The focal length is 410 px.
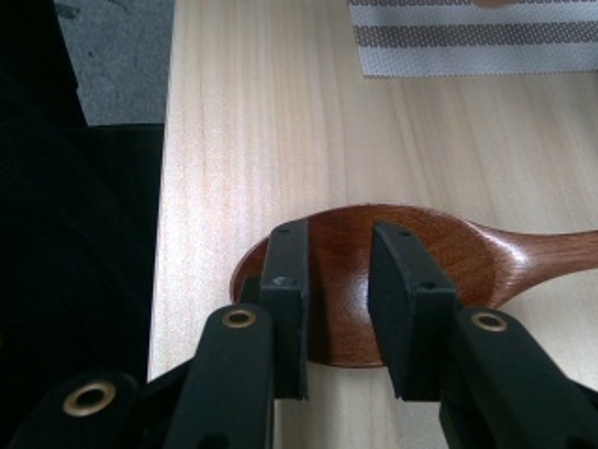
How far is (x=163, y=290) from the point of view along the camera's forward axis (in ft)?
0.38

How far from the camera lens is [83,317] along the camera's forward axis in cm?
18.1

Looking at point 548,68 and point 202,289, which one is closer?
point 202,289

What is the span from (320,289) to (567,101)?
124mm

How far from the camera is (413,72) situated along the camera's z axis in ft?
0.49

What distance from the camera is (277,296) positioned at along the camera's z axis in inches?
2.73

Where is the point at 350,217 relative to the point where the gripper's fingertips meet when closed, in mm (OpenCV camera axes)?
(4, -8, -13)

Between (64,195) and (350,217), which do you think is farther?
(64,195)

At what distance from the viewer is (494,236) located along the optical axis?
0.300ft

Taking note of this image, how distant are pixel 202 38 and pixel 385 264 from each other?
11.8 centimetres

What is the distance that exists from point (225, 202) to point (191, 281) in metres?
0.03

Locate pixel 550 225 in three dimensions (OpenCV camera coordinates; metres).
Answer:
(0.080, 0.000, 0.128)

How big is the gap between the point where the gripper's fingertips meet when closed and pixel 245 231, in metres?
0.03

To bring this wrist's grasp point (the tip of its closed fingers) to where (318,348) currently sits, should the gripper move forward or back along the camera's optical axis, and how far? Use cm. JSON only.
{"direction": "back", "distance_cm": 2.3}

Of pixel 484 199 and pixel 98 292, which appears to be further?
pixel 98 292

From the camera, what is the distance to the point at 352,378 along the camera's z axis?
9.9 centimetres

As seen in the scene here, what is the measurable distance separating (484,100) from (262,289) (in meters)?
0.12

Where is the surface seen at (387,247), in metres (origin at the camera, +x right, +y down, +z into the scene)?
(0.018, 0.005, 0.082)

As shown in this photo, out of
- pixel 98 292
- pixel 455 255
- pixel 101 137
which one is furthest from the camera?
pixel 101 137

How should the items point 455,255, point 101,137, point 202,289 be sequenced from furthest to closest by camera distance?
point 101,137
point 202,289
point 455,255

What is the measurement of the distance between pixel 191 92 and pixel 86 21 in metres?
1.04

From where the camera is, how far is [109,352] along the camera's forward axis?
0.18 metres

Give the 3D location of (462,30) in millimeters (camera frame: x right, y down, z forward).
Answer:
(65, -77, 160)

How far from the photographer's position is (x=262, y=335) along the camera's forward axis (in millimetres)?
63

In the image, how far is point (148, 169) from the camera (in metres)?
0.24

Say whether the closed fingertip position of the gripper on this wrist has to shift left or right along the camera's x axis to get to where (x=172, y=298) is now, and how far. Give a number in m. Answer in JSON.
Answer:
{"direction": "left", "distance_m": 0.044}

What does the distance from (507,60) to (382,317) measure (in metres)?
0.13
